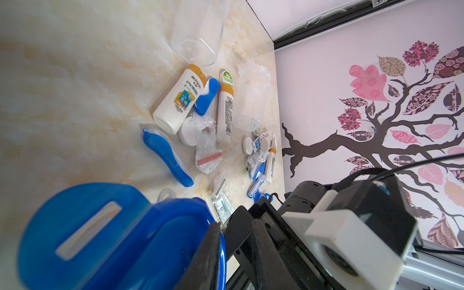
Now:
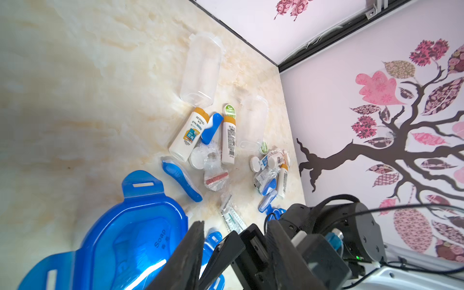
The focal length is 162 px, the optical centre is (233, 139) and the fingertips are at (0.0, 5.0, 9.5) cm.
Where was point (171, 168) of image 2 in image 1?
[156, 140]
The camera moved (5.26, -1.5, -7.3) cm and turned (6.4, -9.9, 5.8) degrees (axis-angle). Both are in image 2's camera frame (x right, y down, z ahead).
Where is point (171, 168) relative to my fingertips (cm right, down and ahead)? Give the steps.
Same point in image 1: (156, 140)
Lens distortion: small
With the camera's turn undone = (156, 140) rotated by (-6.4, 9.9, -5.8) degrees = (189, 164)
Parallax in x = 189 - 171 = 18 px
Pixels from centre = 189 - 233 = -44 px
Depth = (focal length · move right - pixels from centre · move ahead) / parallax = (162 · 5.26 - (-44) · (-7.3)) / 18 = (852.12 - 321.2) / 18 = 530.92 / 18 = 29.5 cm
Right of the camera ≈ -11.4 cm
Down from the camera ≈ 4.9 cm
Offset = (right, down, depth) - fingertips = (-11.4, 4.9, 29.5) - (0.0, 5.0, 9.5) = (-11.4, -0.1, 20.0) cm
Would the fingertips close on that exact spot? no
